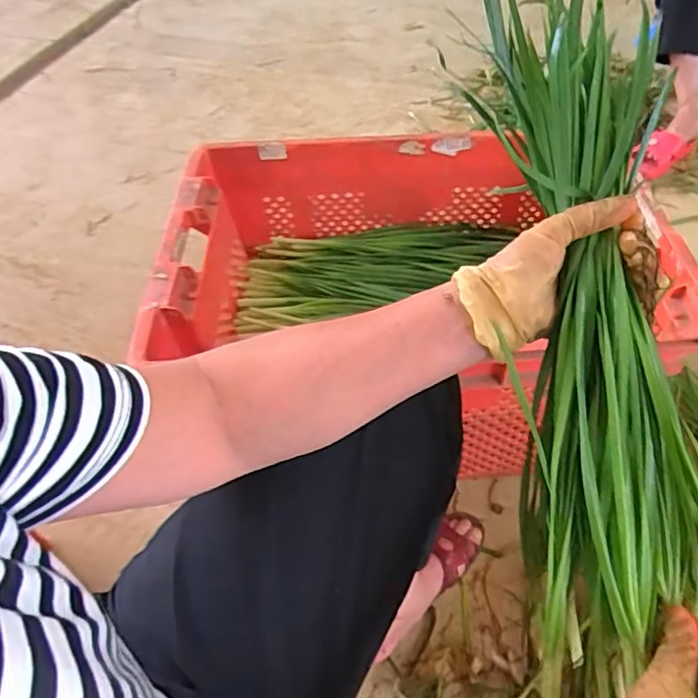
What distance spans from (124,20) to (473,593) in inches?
81.26

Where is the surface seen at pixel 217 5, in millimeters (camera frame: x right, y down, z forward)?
(-464, -1226, 2045)

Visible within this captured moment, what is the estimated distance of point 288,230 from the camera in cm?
93.9

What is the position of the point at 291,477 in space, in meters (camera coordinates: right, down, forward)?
(-0.037, 0.086, 0.403)

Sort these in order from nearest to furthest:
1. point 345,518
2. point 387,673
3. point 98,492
point 98,492
point 345,518
point 387,673

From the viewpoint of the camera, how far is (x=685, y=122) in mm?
1210

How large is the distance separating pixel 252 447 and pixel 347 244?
580mm

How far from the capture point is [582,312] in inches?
13.71

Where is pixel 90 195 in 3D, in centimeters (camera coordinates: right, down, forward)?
(-56.4, -34.2, 131.7)

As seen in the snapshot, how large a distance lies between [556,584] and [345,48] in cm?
179.8

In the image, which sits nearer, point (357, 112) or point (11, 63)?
point (357, 112)

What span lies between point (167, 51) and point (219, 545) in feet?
5.923

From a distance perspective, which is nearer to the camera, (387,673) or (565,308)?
(565,308)

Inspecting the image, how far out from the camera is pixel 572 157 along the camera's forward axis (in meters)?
0.363

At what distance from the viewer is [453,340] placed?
1.194 ft

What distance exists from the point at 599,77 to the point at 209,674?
46.0 cm

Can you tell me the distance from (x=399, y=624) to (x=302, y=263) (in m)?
0.502

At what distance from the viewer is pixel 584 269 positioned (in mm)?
356

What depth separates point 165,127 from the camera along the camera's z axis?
149.1 centimetres

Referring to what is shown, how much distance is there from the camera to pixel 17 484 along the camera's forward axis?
27.2 centimetres

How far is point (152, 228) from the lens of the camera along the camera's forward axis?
121.7 cm

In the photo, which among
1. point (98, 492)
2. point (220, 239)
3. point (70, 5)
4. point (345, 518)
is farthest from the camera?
point (70, 5)

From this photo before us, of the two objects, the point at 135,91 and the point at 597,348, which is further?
the point at 135,91
